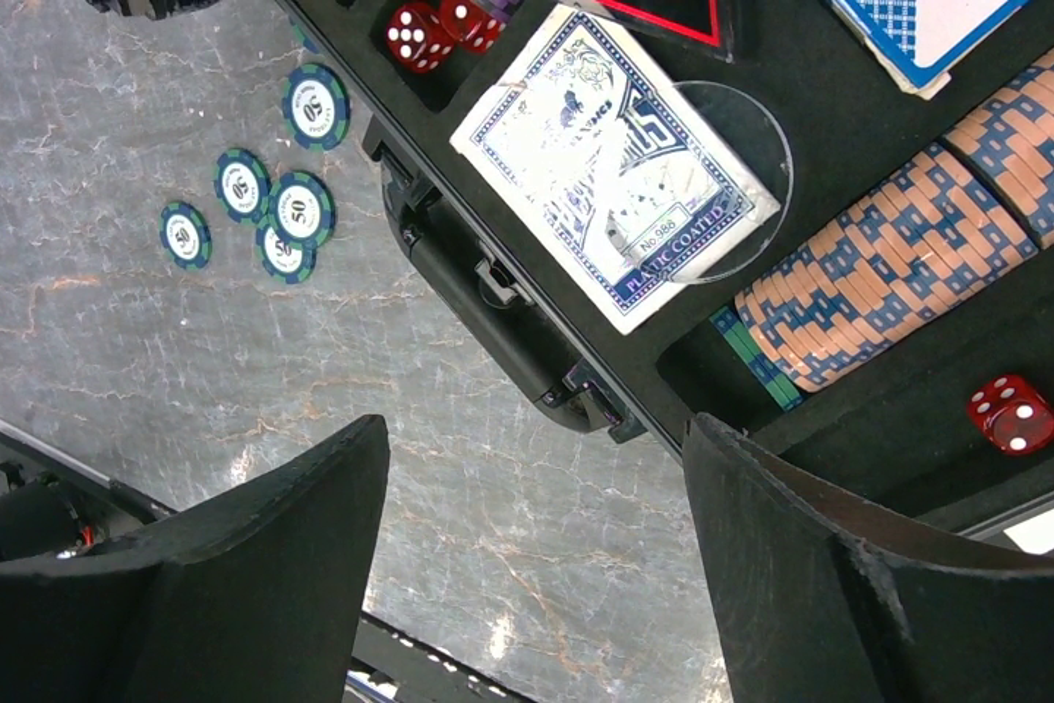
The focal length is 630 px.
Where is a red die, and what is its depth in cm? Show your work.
Location: (1012, 413)
Endpoints: (990, 440), (1036, 393)
Span in pixels = √((1036 − 990)² + (440 − 393)²) = 66 px
Real span ≈ 1.8 cm
Distance = focal length × real span ÷ span in pixels = 630 × 1.8 ÷ 66 = 17.2 cm
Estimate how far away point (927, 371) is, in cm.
20.6
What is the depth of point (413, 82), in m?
0.230
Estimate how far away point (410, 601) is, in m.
0.395
